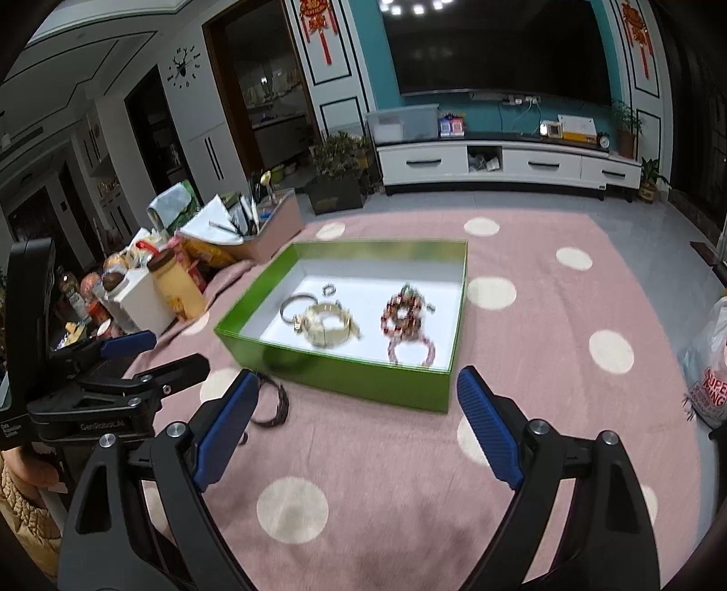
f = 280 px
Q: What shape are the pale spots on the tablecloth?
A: Round
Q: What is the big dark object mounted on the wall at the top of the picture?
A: A television
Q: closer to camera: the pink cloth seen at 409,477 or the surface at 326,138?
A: The pink cloth seen at 409,477, it seems.
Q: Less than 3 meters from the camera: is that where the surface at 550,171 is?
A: Yes.
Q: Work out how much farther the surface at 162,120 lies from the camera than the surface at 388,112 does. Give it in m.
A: Roughly 1.29 meters farther from the camera.
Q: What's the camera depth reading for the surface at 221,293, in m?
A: Its depth is about 0.52 meters.
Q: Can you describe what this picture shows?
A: A gripper is held over a table with a pink spotted cloth, where an open green and white box holds bracelets and other jewelry, with a living room behind it.
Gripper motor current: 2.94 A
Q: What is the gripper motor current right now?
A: 2.94 A
